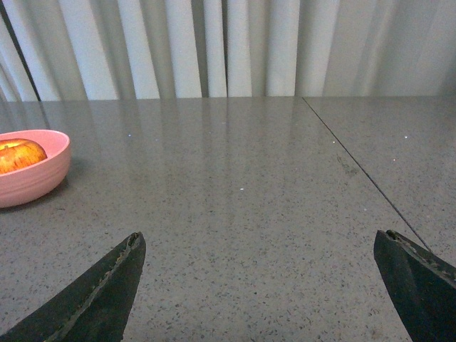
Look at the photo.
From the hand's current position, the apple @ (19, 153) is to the left.
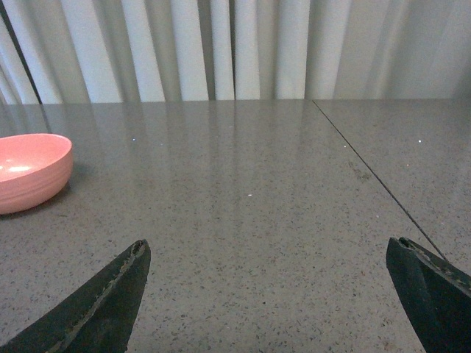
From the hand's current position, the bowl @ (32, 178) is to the left.
